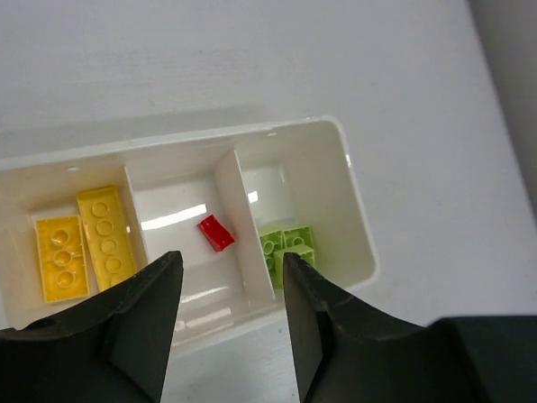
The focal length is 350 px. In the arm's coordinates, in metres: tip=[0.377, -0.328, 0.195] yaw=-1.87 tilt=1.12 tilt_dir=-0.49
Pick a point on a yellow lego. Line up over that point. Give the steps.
Yellow lego: at (99, 205)
Where the gripper would land: (172, 276)
Gap right in the image ~ -0.064 m
Gap up in the image ~ 0.057 m
Image right, in the arm's axes = (cos(yaw), sin(yaw)) = (cos(-1.87), sin(-1.87)) = (-0.295, -0.956)
Image up, in the arm's axes = (-sin(yaw), cos(yaw)) = (0.956, -0.295)
Move = gap right * image right + gap up * image up = -0.064 * (-0.295, -0.956) + 0.057 * (0.956, -0.295) = (0.073, 0.044) m
New position = tip + move = (0.377, -0.328) + (0.073, 0.044) = (0.450, -0.284) m
Distance to move = sqrt(0.073**2 + 0.044**2) = 0.085 m
Lined up to begin with (within 0.02 m)? 0.085 >= 0.02, so no
